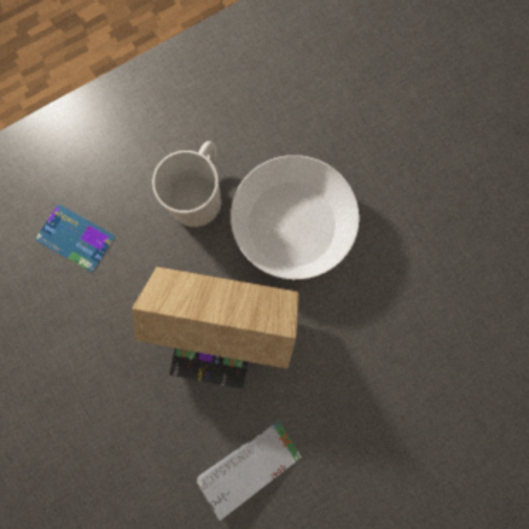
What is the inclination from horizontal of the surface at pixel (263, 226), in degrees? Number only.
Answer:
0
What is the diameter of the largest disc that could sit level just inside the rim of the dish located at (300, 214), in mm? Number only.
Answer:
146
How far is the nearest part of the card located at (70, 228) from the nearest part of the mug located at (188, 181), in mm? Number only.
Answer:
77
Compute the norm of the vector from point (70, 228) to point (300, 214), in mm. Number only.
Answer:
291
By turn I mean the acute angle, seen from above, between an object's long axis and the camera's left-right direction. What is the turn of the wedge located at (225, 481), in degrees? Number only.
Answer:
33
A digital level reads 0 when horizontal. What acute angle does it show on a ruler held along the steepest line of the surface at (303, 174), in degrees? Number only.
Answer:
53
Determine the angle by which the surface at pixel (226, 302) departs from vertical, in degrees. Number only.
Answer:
46
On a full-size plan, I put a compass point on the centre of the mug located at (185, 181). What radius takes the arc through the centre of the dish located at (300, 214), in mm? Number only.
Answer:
126
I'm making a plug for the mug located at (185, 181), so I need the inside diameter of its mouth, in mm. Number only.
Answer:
67
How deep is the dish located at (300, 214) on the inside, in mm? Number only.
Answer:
34
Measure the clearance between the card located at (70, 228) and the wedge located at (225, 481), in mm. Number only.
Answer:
273
